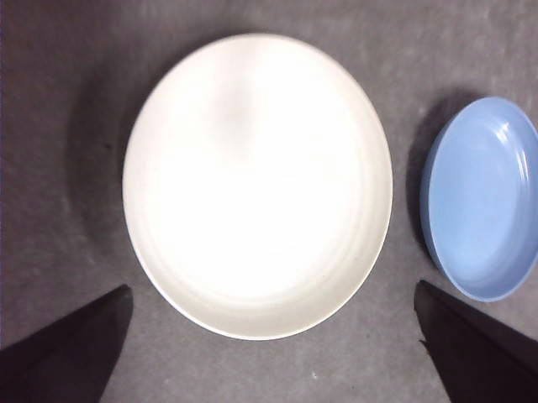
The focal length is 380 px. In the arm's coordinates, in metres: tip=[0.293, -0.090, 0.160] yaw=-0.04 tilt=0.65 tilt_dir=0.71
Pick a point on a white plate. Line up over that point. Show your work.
White plate: pixel (258, 175)
Where the gripper would land: (174, 261)
Gap right in the picture ≈ 0.062 m
Gap up in the picture ≈ 0.060 m
Picture right, in the arm's axes = (cos(yaw), sin(yaw)) = (cos(-0.04), sin(-0.04)) = (0.999, -0.040)
Picture up, in the arm's axes = (-sin(yaw), cos(yaw)) = (0.040, 0.999)
Move = gap right × picture right + gap up × picture up = 0.062 × (0.999, -0.040) + 0.060 × (0.040, 0.999) = (0.064, 0.057) m
Target = tip + move = (0.293, -0.090) + (0.064, 0.057) = (0.357, -0.033) m
Length of the move = √(0.064² + 0.057²) = 0.086 m
Already lined up (within 0.02 m)? 0.086 ≥ 0.02, so no
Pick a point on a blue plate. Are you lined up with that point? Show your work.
Blue plate: pixel (479, 191)
Where the gripper would land: (174, 261)
Gap right in the picture ≈ 0.309 m
Gap up in the picture ≈ 0.057 m
Picture right, in the arm's axes = (cos(yaw), sin(yaw)) = (cos(-0.04), sin(-0.04)) = (0.999, -0.040)
Picture up, in the arm's axes = (-sin(yaw), cos(yaw)) = (0.040, 0.999)
Move = gap right × picture right + gap up × picture up = 0.309 × (0.999, -0.040) + 0.057 × (0.040, 0.999) = (0.311, 0.045) m
Target = tip + move = (0.293, -0.090) + (0.311, 0.045) = (0.604, -0.045) m
Length of the move = √(0.311² + 0.045²) = 0.314 m
Lined up (within 0.02 m)? 0.314 ≥ 0.02, so no
